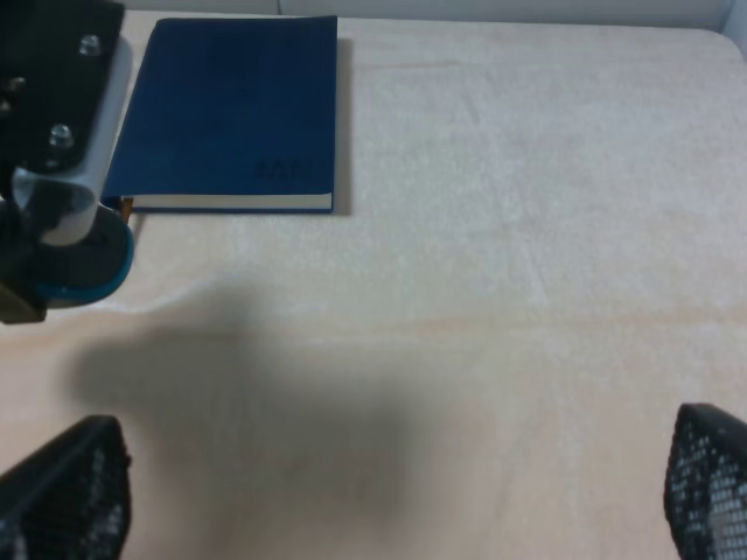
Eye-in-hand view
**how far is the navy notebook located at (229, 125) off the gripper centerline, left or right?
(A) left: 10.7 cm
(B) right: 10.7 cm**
A

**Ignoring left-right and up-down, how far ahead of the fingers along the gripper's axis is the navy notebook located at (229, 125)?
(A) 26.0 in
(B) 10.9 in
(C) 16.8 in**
C

